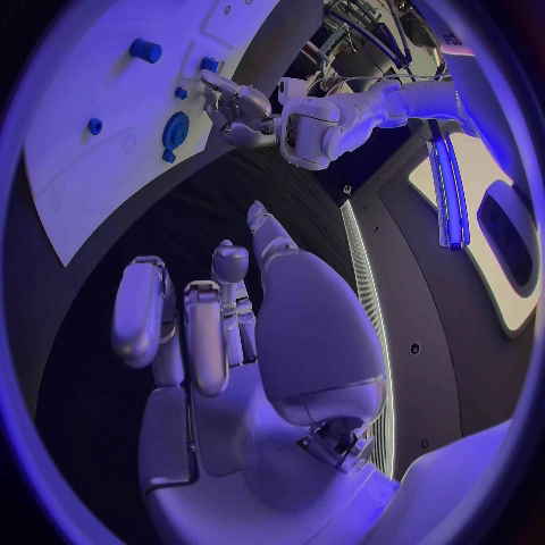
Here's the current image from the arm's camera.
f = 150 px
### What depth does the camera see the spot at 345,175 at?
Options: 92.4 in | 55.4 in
92.4 in

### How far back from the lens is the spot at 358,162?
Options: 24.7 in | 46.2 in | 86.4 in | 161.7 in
86.4 in

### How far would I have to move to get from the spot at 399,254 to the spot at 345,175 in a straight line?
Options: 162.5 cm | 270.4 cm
162.5 cm

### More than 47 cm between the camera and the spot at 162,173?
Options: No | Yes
No

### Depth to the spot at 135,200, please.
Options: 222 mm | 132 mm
222 mm

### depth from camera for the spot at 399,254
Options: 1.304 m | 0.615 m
1.304 m

